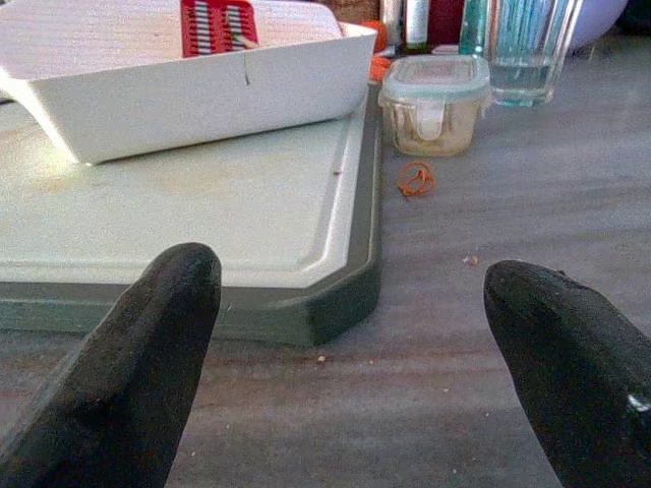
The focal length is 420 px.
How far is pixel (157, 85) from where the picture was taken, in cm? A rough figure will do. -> From the lens, pixel (157, 85) is about 22 centimeters away.
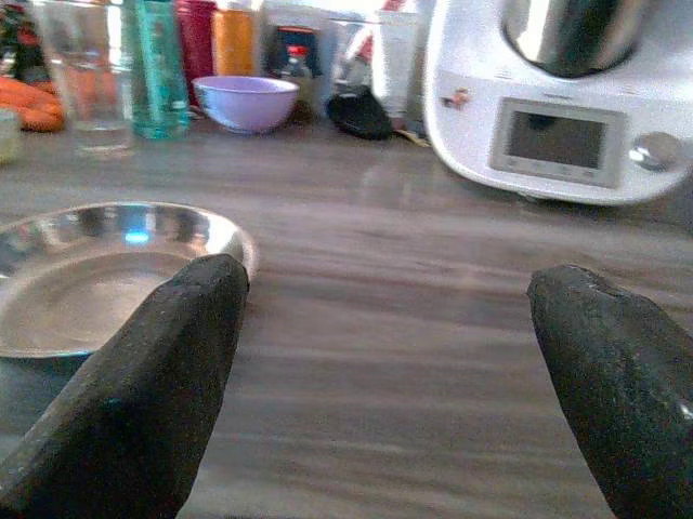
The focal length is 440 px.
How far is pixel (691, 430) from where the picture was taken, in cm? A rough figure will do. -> From the lens, pixel (691, 430) is about 6 centimeters away.
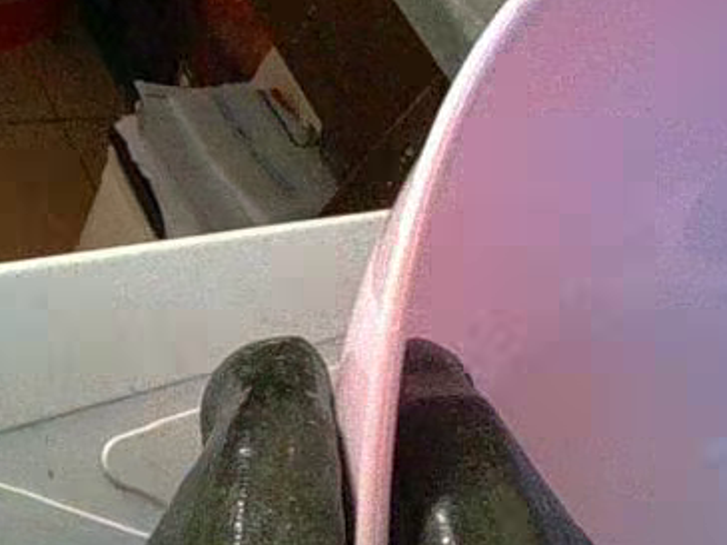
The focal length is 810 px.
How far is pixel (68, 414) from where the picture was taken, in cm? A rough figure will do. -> From the lens, pixel (68, 414) is about 12 centimeters away.
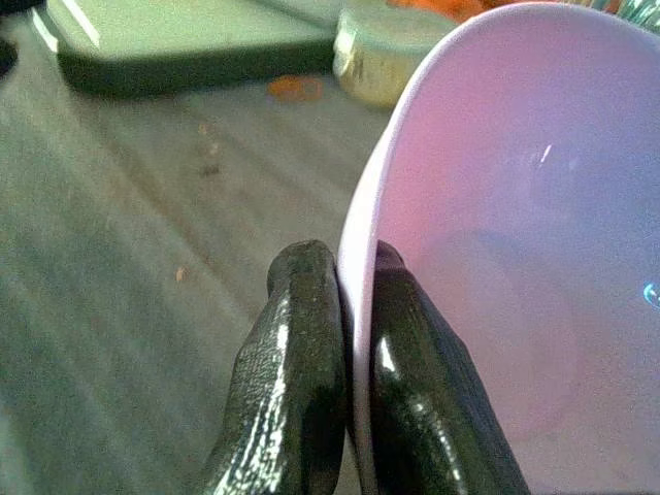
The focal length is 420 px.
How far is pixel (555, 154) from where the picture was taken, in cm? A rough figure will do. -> From the lens, pixel (555, 154) is about 14 centimeters away.
